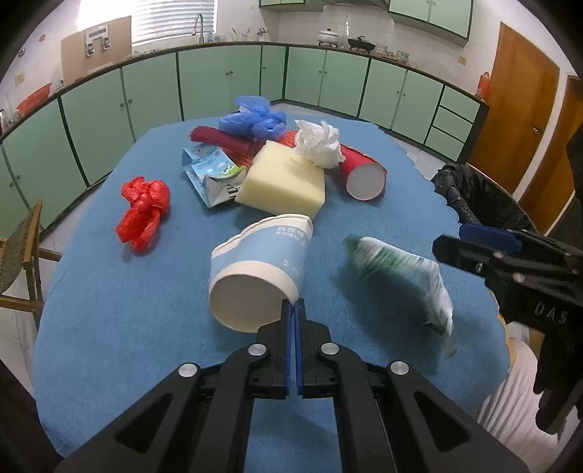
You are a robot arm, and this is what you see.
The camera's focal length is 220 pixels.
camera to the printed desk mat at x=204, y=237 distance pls I don't see any printed desk mat in this image.
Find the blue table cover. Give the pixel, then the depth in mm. x=109, y=328, 133mm
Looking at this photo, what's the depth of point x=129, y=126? Looks like 1011mm.
